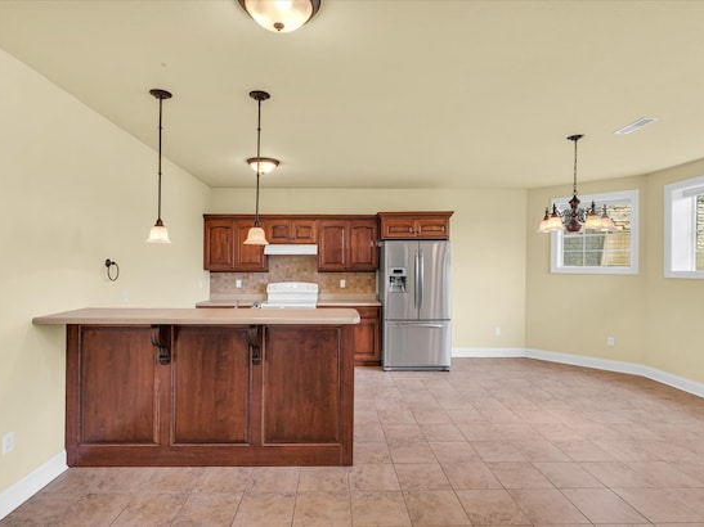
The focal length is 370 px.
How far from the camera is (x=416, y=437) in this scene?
123 inches

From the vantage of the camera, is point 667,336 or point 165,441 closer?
point 165,441

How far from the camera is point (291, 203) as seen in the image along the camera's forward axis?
224 inches

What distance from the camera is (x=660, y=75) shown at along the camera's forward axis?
7.82 ft

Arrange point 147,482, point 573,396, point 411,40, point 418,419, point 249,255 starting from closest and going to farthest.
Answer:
point 411,40 → point 147,482 → point 418,419 → point 573,396 → point 249,255

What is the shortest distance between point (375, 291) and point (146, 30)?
4411 millimetres

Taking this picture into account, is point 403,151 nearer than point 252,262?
Yes

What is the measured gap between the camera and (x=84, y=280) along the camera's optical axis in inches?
105

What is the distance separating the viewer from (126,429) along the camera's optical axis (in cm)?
254

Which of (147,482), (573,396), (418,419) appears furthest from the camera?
(573,396)

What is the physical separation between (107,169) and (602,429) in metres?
4.82

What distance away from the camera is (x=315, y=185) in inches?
218

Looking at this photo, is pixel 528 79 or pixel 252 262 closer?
pixel 528 79

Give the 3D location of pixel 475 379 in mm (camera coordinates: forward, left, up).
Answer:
(4733, -1560, -1481)

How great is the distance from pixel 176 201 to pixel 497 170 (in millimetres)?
3999

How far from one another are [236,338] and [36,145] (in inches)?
69.4

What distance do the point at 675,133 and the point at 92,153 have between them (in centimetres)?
496

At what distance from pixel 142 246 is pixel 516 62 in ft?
11.3

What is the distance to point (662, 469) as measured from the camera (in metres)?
2.70

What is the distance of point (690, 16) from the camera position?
184cm

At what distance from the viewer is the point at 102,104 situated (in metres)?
2.67

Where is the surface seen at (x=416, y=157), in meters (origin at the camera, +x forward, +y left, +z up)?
(4.14, -0.71, 1.19)

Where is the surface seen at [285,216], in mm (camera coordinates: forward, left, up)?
(5401, 1006, 699)
